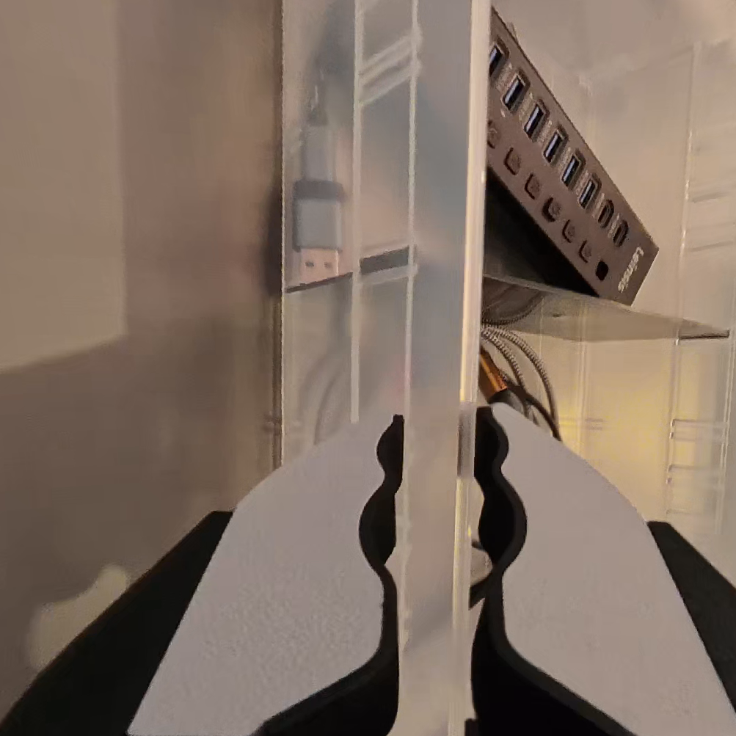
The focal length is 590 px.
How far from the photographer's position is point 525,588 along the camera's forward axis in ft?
0.25

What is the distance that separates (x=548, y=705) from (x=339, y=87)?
0.16 m

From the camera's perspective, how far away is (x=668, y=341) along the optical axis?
0.28 m

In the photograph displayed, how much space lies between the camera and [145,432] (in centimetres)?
18.4

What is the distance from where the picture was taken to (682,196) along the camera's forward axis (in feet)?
0.93

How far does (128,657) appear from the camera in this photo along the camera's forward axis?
7.1cm

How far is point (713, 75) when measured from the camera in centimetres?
27.3

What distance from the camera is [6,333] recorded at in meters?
0.17

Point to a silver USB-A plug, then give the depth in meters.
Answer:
(316, 230), 0.184 meters

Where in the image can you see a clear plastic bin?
(433, 207)

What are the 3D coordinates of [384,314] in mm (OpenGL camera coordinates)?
(6, 12, -151)

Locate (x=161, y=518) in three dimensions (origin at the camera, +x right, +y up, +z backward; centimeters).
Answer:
(-6.1, -4.7, -18.5)

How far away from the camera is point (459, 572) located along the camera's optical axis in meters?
0.12

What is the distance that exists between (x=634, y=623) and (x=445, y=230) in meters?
0.09

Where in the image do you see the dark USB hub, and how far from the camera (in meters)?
(570, 161), 0.245 meters
